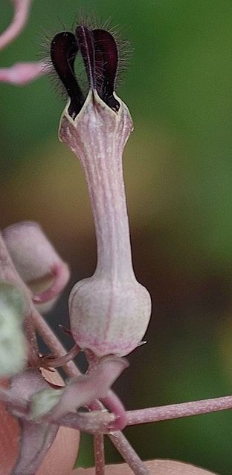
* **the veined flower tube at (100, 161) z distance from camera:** 6.5 cm
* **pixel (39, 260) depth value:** 7.3 cm
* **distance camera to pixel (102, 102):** 6.6 cm
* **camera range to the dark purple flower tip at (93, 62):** 6.7 cm
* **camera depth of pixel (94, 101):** 6.6 cm
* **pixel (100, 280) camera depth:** 6.3 cm
